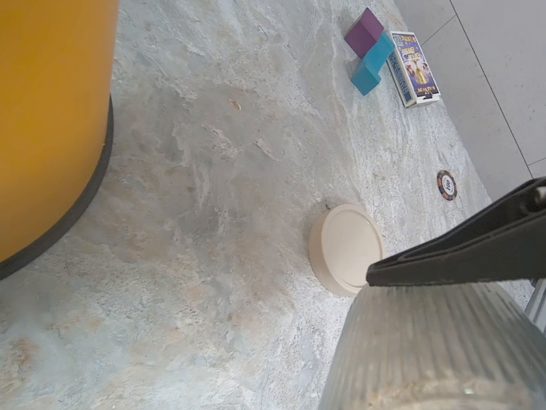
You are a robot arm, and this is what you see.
<question>please estimate depth for the surface at (386, 142)
In millimeters, please. Digits only.</question>
<answer>394</answer>
<question>I'd like the distance from the camera to the surface at (492, 60). In millimeters, please. Digits only.</question>
<answer>472</answer>
<question>How far is the surface at (121, 71) located from the surface at (186, 273), in millimeters? Digits only.</question>
<answer>143</answer>
<question>I wonder if the surface at (407, 86) is further away from the camera than the surface at (121, 71).</question>
<answer>Yes.</answer>
<question>Estimate the distance that separates the surface at (407, 86) and the surface at (492, 60). In millimeters, please. Digits only.</question>
<answer>163</answer>
<question>If I'm looking through this camera, how far away is the surface at (168, 409), in millimeters? Digits only.</question>
<answer>207</answer>
<question>What distance is the surface at (186, 273) from the camera at, in millimeters? Digits only.</question>
<answer>240</answer>
